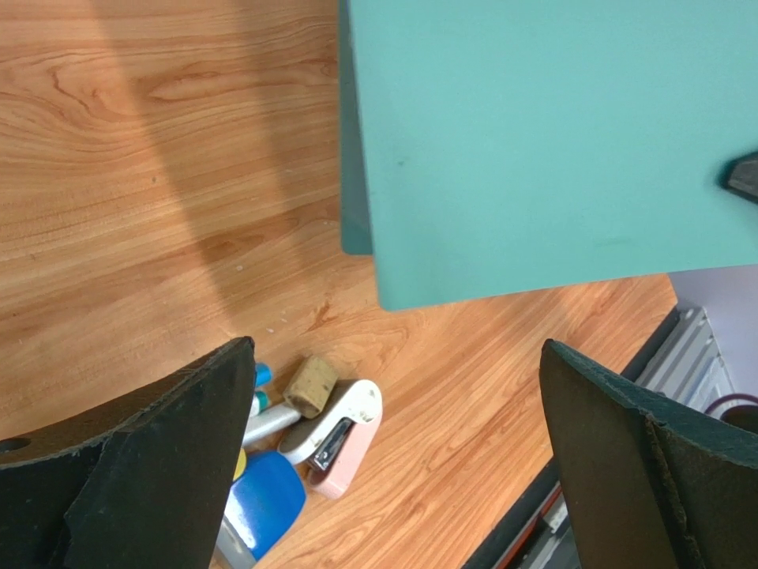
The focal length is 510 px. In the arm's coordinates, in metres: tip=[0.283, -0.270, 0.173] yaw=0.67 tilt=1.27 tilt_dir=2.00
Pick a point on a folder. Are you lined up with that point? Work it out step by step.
Folder: at (587, 130)
Going straight down, the gripper lands at: (207, 396)
Error right in the image ~ 0.092 m
Error up in the image ~ 0.108 m
Image right, in the arm's axes = (cos(yaw), sin(yaw)) = (cos(0.67), sin(0.67)) = (0.784, 0.621)
Image up, in the arm's axes = (-sin(yaw), cos(yaw)) = (-0.621, 0.784)
Move = error right * image right + error up * image up = 0.092 * (0.784, 0.621) + 0.108 * (-0.621, 0.784) = (0.005, 0.142) m
New position = tip + move = (0.283, -0.270) + (0.005, 0.142) = (0.288, -0.128) m
Length of the move = sqrt(0.005**2 + 0.142**2) = 0.142 m
Lined up (within 0.02 m)? 0.142 >= 0.02, so no
